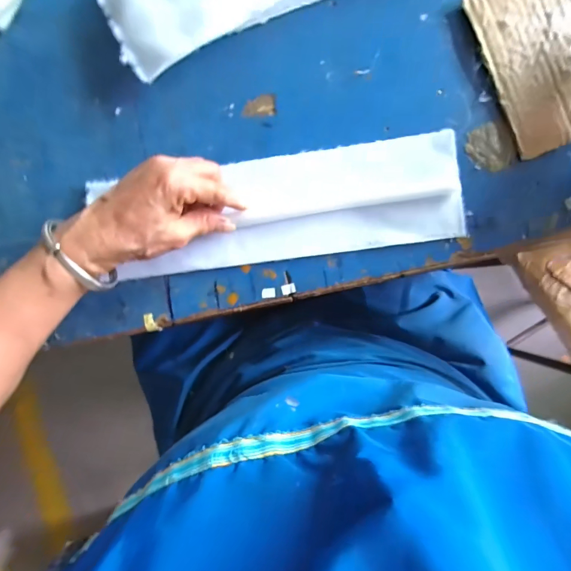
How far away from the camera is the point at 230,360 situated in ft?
1.27

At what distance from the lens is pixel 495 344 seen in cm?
35.4

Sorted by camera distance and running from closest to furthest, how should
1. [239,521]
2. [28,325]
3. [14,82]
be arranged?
[239,521]
[28,325]
[14,82]

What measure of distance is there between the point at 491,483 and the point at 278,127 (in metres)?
0.30

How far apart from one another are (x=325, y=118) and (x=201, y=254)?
16.7 centimetres

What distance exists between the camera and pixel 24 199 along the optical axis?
329 millimetres

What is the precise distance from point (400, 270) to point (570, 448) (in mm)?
172

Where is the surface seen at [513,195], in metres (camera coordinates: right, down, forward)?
(0.199, -0.078, 0.299)

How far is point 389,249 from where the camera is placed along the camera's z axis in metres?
0.31

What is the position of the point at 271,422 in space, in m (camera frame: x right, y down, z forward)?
(-0.008, 0.083, 0.207)

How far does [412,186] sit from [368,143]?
0.176 ft

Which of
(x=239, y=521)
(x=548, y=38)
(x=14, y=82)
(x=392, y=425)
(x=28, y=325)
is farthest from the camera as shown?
(x=14, y=82)

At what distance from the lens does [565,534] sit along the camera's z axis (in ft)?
0.45

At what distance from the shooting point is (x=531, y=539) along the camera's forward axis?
13.4cm

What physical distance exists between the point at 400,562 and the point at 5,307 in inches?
10.16

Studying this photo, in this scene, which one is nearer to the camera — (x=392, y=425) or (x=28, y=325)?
(x=392, y=425)

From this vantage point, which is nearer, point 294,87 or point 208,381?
point 294,87

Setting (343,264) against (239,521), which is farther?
(343,264)

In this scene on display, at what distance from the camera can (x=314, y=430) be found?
206mm

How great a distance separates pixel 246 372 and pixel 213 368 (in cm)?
5.8

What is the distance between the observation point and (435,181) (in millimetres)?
290

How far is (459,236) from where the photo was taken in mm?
300

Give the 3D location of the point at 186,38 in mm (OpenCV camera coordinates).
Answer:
(-84, -209, 294)
